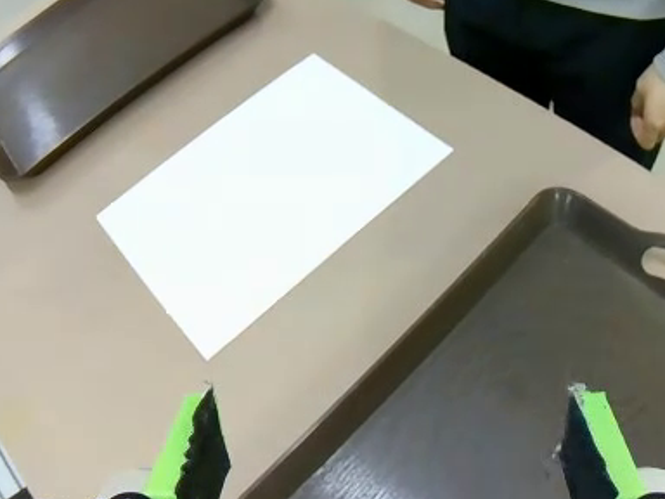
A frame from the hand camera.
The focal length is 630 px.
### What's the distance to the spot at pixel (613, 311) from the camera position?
About 467 mm

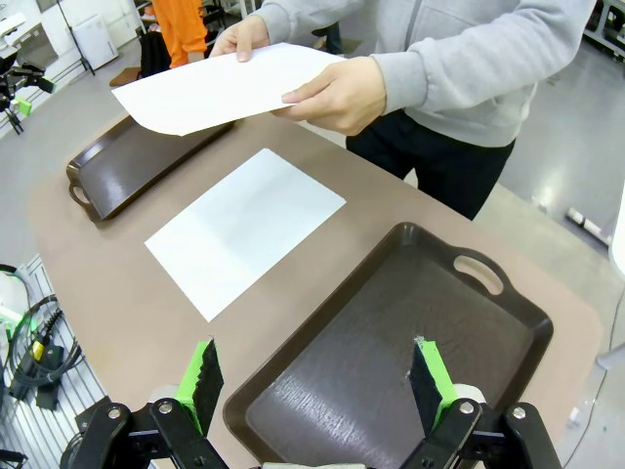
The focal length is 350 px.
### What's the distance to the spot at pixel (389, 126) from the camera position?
About 755 mm

